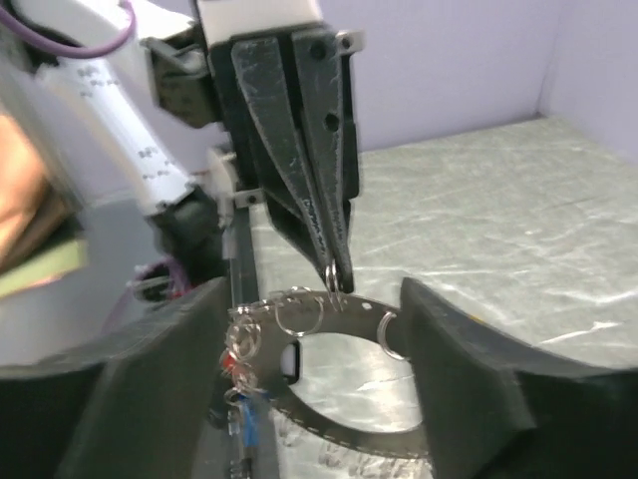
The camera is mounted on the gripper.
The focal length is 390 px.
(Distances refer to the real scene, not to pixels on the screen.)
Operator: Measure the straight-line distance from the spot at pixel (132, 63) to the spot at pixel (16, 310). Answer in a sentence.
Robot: They're about 19.1 inches apart.
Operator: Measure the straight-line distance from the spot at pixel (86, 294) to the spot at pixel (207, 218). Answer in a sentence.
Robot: They're about 10.0 inches apart.
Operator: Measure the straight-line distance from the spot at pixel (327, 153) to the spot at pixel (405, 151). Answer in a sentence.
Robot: They're about 26.8 inches apart.
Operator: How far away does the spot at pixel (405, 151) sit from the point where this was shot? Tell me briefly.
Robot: Close to 32.8 inches.
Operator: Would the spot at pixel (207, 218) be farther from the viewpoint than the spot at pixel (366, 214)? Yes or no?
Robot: No
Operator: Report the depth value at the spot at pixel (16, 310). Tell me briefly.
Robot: 23.3 inches, roughly.
